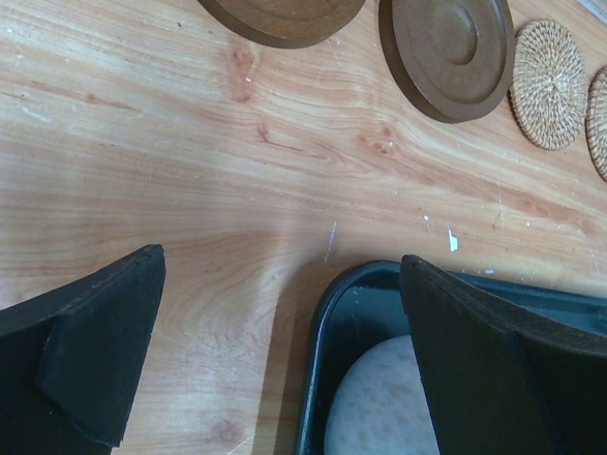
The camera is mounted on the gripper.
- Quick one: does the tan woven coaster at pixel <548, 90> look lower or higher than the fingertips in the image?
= higher
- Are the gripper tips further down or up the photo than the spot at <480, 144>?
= down
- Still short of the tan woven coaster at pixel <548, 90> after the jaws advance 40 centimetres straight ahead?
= no
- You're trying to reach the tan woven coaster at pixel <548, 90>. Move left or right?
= right
